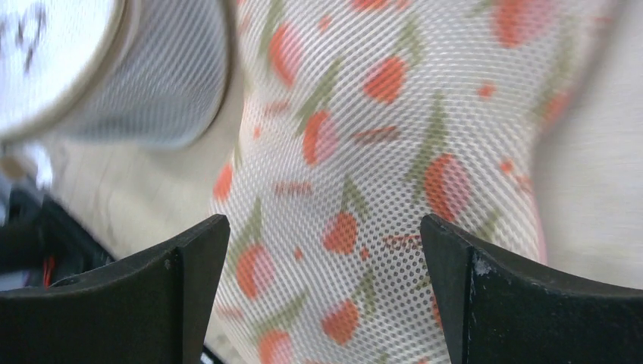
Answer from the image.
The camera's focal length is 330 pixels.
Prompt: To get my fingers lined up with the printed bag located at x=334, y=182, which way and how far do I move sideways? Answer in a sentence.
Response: The side offset from the fingertips to the printed bag located at x=334, y=182 works out to 0.2 inches to the right.

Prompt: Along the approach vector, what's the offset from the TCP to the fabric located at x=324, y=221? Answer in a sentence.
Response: The approach depth from the fingertips to the fabric located at x=324, y=221 is about 0.3 inches.

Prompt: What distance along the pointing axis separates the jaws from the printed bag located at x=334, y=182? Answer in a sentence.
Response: The gripper's remaining advance to be level with the printed bag located at x=334, y=182 is 0.8 inches.

